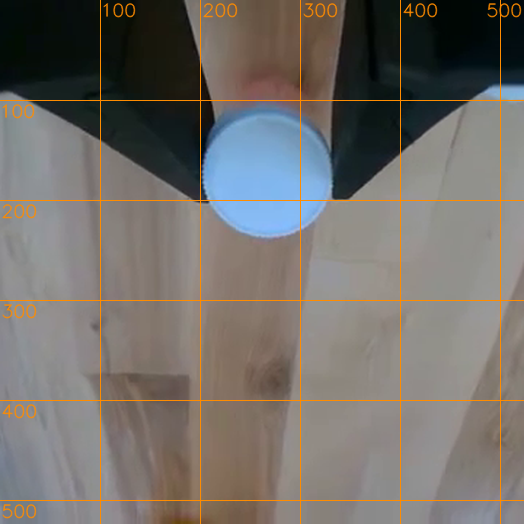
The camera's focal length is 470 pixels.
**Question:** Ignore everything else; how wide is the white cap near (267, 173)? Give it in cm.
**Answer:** 2.5

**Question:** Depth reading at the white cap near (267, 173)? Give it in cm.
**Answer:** 9.1

